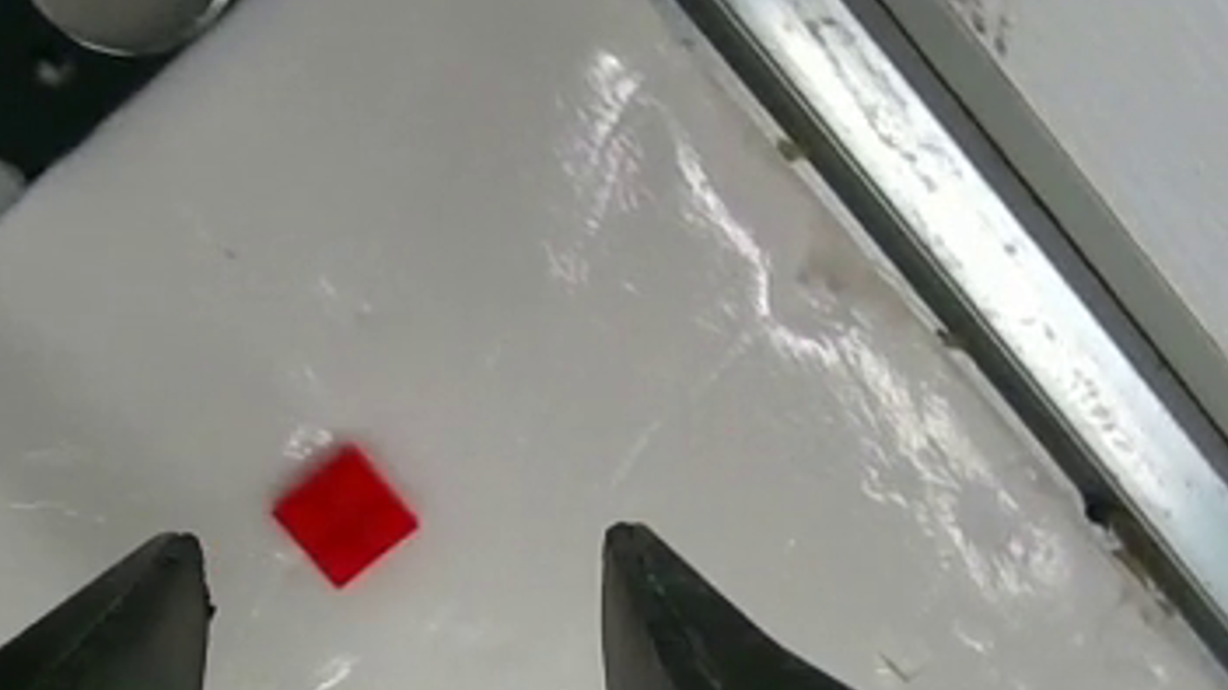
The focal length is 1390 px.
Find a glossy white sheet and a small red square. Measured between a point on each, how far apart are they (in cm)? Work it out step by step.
Glossy white sheet: pixel (439, 215), depth ~ 20.7 cm
Small red square: pixel (341, 513), depth ~ 21.1 cm
Gap across the image ~ 4.7 cm
Depth gap = 21.1 - 20.7 = 0.4 cm
Distance = sqrt(gap across the image**2 + depth gap**2) = sqrt(4.7**2 + 0.4**2) = 4.7 cm
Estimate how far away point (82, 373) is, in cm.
20.6
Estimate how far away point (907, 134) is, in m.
0.233
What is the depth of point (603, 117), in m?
0.207
